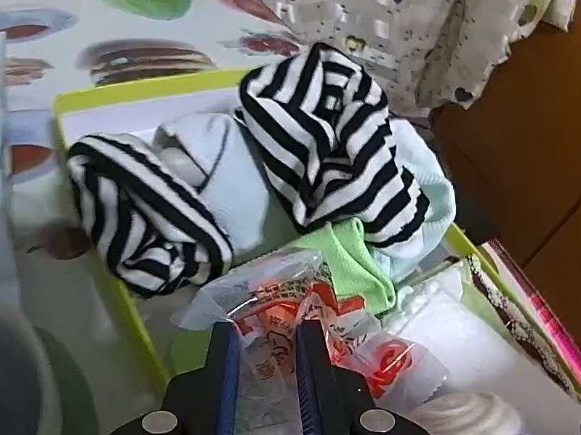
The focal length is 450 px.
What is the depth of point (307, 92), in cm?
16.9
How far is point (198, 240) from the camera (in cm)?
14.7
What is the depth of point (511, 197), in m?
0.868
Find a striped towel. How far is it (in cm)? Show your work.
Location: (150, 229)
Edge pixels: (95, 245), (185, 183)
Size in pixels = sqrt((185 - 95)**2 + (245 - 183)**2) = 109 px
Actual size ~ 3.7 cm
Depth = focal length * actual size / size in pixels = 450 * 3.7 / 109 = 15.3 cm
